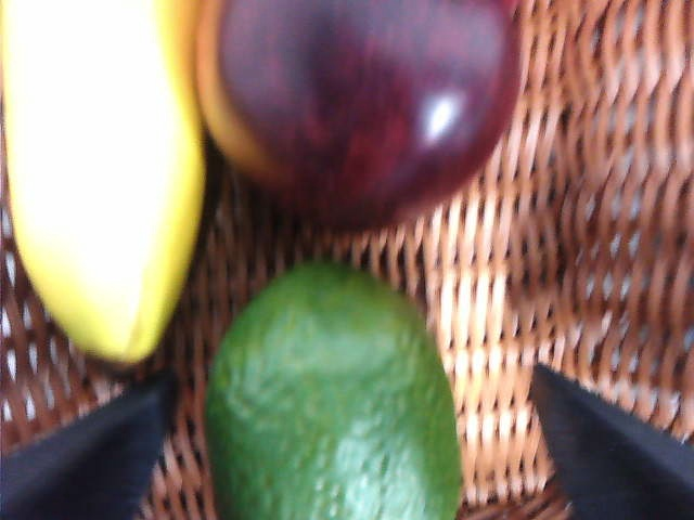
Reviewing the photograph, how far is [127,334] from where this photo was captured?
11.1cm

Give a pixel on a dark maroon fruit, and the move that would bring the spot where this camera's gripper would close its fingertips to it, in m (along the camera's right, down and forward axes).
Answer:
(364, 103), offset (0.001, -0.056, -0.042)

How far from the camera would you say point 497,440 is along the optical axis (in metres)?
0.155

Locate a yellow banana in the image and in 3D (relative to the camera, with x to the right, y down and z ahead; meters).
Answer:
(104, 164), at (-0.051, -0.020, 0.101)

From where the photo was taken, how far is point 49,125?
3.82 inches

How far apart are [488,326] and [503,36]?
0.288ft

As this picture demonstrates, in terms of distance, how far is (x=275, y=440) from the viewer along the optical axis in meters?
0.095

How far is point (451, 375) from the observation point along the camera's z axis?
0.151m

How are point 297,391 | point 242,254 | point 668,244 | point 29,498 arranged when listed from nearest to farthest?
point 29,498 → point 297,391 → point 668,244 → point 242,254

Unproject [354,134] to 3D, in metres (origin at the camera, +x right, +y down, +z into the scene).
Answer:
(0.000, -0.021, 0.084)

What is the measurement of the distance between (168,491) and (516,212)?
0.437 feet

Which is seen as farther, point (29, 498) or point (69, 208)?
point (69, 208)

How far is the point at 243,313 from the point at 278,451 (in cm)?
3.1

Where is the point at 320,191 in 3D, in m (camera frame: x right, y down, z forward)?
(-0.007, -0.013, 0.093)

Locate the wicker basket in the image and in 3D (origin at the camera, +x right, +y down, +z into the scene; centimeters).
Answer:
(564,217), at (6.1, -1.3, 14.5)

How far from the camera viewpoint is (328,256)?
0.144 meters

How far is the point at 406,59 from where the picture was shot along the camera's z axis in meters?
0.081

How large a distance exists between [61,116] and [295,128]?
0.162ft

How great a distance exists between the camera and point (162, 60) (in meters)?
0.101

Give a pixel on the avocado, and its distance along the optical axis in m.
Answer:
(331, 401), 0.096 m

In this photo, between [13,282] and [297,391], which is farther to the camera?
[13,282]
